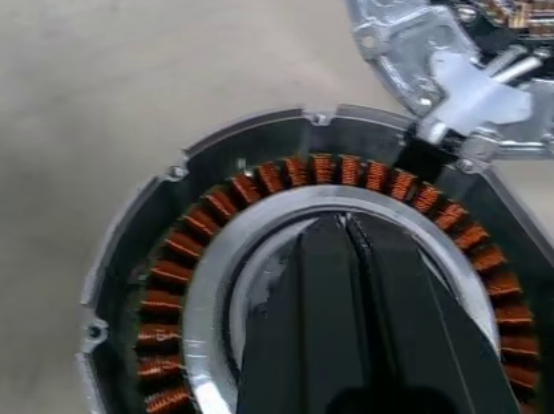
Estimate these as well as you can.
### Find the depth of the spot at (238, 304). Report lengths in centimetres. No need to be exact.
About 10cm from the camera.

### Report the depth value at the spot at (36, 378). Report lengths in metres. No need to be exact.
I'd estimate 0.11m.

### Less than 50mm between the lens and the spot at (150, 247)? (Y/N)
N

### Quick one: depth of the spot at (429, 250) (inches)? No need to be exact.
About 4in from the camera.

